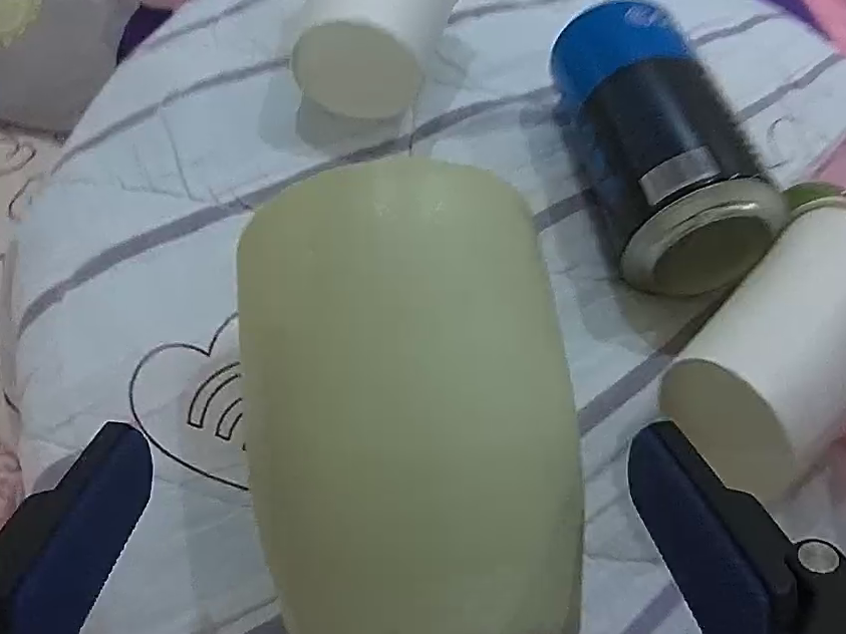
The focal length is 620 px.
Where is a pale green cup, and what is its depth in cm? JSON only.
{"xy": [410, 428], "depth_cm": 10.6}
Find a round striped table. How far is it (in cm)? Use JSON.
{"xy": [160, 238], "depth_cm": 20.6}
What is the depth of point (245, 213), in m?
0.22
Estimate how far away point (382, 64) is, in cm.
22.9
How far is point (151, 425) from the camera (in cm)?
16.5
